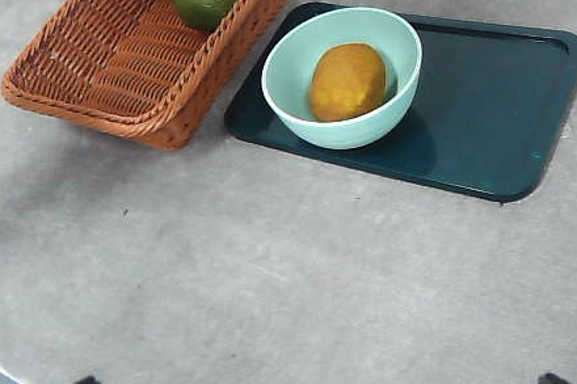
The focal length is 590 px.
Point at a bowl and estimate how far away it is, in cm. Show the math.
Pixel: (289, 72)
Endpoints: (290, 130), (401, 19)
Apparent size = √((401 − 290)² + (130 − 19)²) = 157 px
Real size ≈ 11.9 cm
Distance from the camera = focal length × real size / apparent size = 590 × 11.9 / 157 = 44.7 cm
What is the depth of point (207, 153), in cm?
50.5
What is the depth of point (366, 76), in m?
0.441
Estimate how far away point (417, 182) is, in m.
0.440
